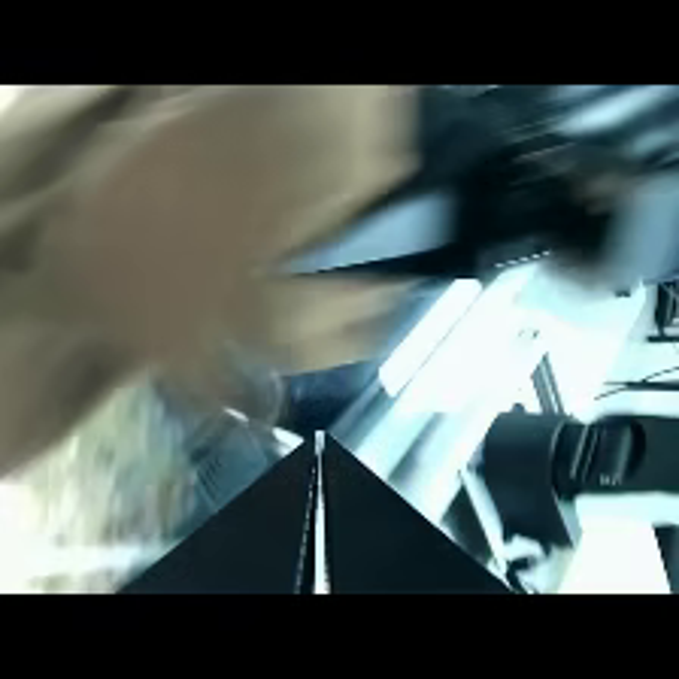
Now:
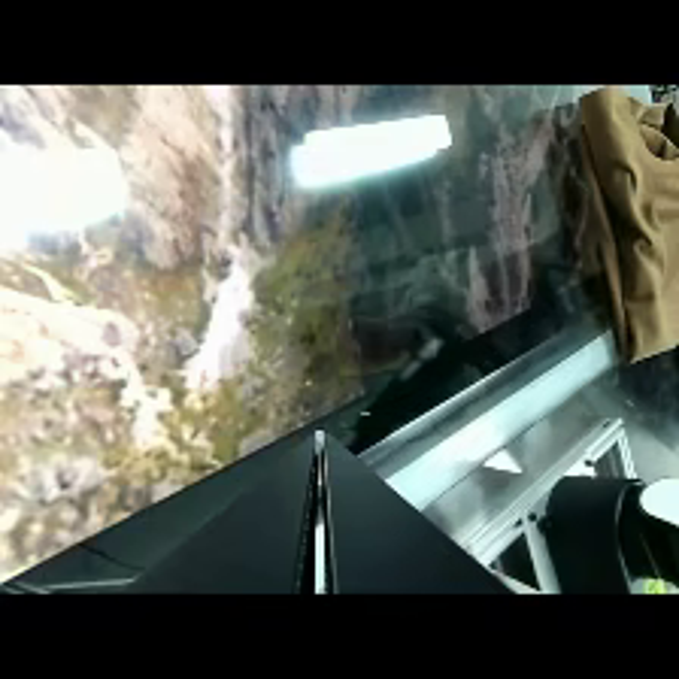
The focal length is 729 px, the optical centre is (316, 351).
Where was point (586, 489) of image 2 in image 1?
[520, 428]
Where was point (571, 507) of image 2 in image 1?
[507, 449]
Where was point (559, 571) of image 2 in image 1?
[499, 503]
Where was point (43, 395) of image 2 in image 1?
out of view
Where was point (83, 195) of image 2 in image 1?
out of view
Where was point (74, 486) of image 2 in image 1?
out of view
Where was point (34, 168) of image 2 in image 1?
out of view
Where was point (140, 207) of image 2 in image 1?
out of view
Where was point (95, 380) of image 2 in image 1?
out of view
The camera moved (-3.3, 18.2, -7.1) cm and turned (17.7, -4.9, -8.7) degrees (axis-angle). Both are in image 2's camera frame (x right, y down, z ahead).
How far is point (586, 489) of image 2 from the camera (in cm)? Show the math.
Same point in image 1: (520, 428)
Lens distortion: small
Corrected for the turn = (520, 428) rotated by (-17.7, 4.9, 8.7) degrees = (578, 717)
Disparity in y = 717 - 489 = 228 px
Pixels from centre = 717 - 351 = 366 px
Depth = (focal length · move down - pixels from centre · move ahead) / disparity = (729 · 18.2 - 366 · (-7.1)) / 228 = (13267.8 - (-2598.6)) / 228 = 15866.4 / 228 = 69.6 cm
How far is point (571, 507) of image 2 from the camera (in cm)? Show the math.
Same point in image 1: (507, 449)
Lens distortion: small
Corrected for the turn = (507, 449) rotated by (-17.7, 4.9, 8.7) degrees = (562, 741)
Disparity in y = 741 - 507 = 234 px
Pixels from centre = 741 - 351 = 390 px
Depth = (focal length · move down - pixels from centre · move ahead) / disparity = (729 · 18.2 - 390 · (-7.1)) / 234 = (13267.8 - (-2769)) / 234 = 16036.8 / 234 = 68.5 cm
